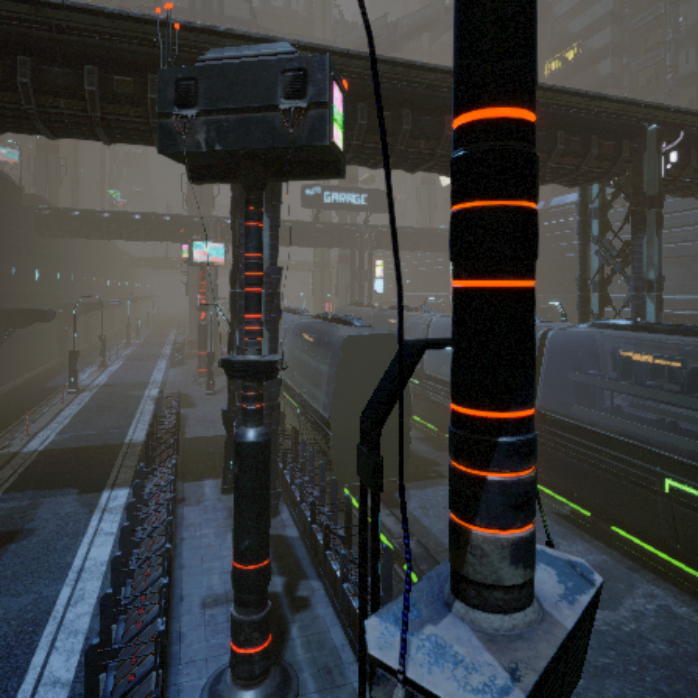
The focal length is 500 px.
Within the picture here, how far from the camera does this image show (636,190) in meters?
16.7

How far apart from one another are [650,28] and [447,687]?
2322 inches

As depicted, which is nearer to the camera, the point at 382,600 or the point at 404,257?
the point at 382,600

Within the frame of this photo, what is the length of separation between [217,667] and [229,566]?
9.85ft

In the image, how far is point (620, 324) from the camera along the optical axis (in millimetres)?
14365

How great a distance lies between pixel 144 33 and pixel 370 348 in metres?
10.4

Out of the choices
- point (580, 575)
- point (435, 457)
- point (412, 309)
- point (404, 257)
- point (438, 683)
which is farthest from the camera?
point (404, 257)

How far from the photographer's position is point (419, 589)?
5.83 feet

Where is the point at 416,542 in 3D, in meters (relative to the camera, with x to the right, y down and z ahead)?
(1.76, 4.84, 13.39)

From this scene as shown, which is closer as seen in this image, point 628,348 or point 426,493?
point 426,493

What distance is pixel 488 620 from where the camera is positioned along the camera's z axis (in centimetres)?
158

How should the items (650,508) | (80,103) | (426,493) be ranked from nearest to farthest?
(80,103)
(650,508)
(426,493)

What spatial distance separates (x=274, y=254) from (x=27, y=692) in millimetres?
9521

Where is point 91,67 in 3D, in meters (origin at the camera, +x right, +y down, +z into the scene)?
(-5.92, -6.50, 10.91)

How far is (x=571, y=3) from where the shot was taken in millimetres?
47921

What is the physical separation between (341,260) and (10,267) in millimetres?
30623

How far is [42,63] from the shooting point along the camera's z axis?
1096 cm

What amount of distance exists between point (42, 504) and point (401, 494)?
54.5ft

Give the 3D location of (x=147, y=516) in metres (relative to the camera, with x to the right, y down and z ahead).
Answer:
(-5.00, 4.06, 13.17)

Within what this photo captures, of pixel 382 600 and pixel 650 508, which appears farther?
pixel 650 508

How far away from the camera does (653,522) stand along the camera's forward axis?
12.9 m

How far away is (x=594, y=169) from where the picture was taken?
1621 centimetres

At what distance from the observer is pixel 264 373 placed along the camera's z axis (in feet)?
24.3
